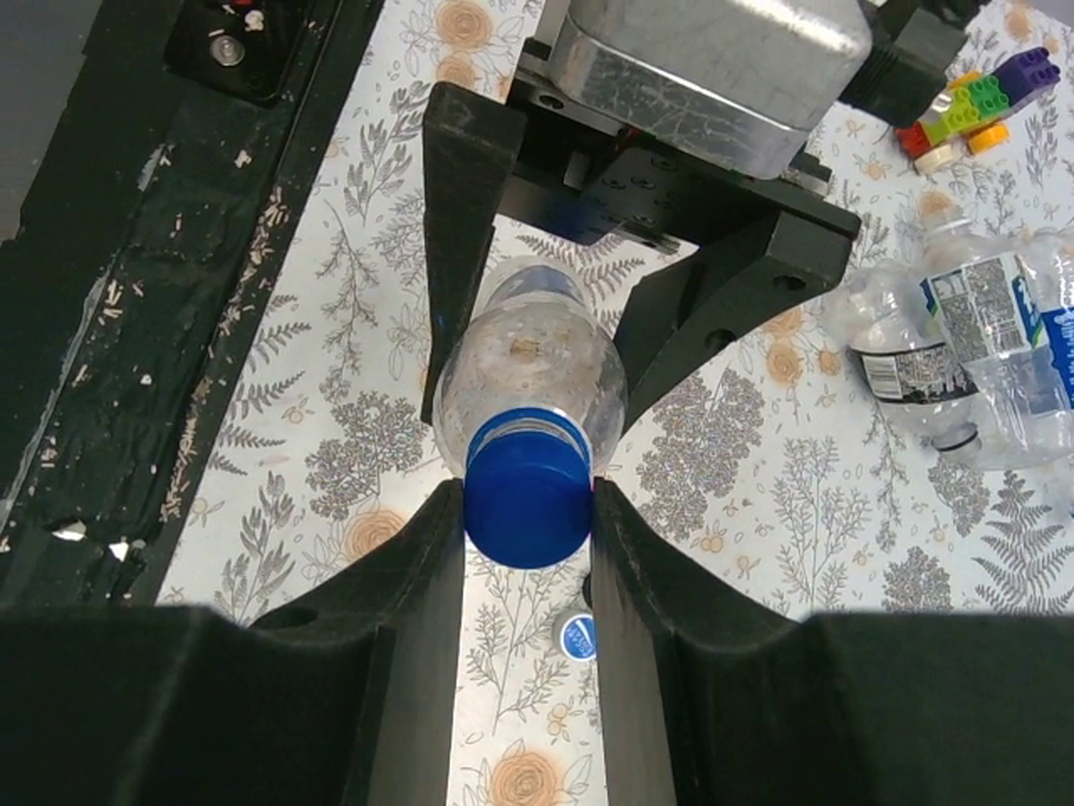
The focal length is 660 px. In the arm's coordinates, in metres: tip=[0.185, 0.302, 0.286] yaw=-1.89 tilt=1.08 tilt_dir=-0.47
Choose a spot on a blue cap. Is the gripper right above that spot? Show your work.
Blue cap: at (527, 494)
Going straight down, the gripper lands at: (531, 495)
Offset right in the picture ≈ -0.003 m
Offset up in the picture ≈ -0.001 m
Picture right, in the arm's axes = (cos(yaw), sin(yaw)) = (cos(-1.89), sin(-1.89)) = (-0.314, -0.949)
Picture up, in the arm's axes = (-sin(yaw), cos(yaw)) = (0.949, -0.314)
Move = offset right · picture right + offset up · picture up = -0.003 · (-0.314, -0.949) + (-0.001) · (0.949, -0.314) = (0.000, 0.003) m
Goal = tip + move = (0.185, 0.302) + (0.000, 0.003) = (0.185, 0.305) m
Length of the move = √(0.000² + 0.003²) = 0.003 m
Lined up (within 0.02 m)? 0.003 < 0.02, so yes
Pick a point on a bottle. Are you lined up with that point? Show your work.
Bottle: at (531, 390)
Going straight down, the gripper lands at: (531, 495)
Offset right in the picture ≈ 0.004 m
Offset up in the picture ≈ 0.028 m
Picture right, in the arm's axes = (cos(yaw), sin(yaw)) = (cos(-1.89), sin(-1.89)) = (-0.314, -0.949)
Picture up, in the arm's axes = (-sin(yaw), cos(yaw)) = (0.949, -0.314)
Move = offset right · picture right + offset up · picture up = 0.004 · (-0.314, -0.949) + 0.028 · (0.949, -0.314) = (0.025, -0.013) m
Goal = tip + move = (0.185, 0.302) + (0.025, -0.013) = (0.210, 0.289) m
Length of the move = √(0.025² + (-0.013)²) = 0.028 m
Lined up (within 0.02 m)? 0.028 ≥ 0.02, so no
